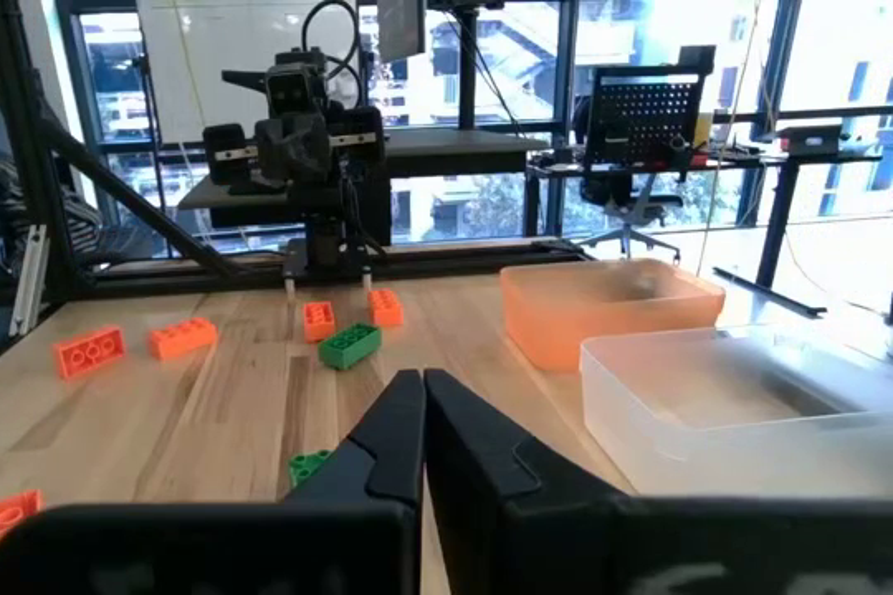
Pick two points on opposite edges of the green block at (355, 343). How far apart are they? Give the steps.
True span ≈ 6.4 cm
Edge pixels: (324, 361), (379, 330)
Apparent span = √((379 - 324)² + (361 - 330)²) = 63 px
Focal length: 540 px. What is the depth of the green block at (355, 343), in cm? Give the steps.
Distance = focal length × true span / apparent span = 540 × 6.4 / 63 = 54.9 cm
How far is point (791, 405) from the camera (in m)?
0.422
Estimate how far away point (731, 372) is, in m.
0.434
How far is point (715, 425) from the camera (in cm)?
40.6
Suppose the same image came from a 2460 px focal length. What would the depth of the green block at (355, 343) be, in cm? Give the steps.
Distance = focal length × true span / apparent span = 2460 × 6.4 / 63 = 249.9 cm
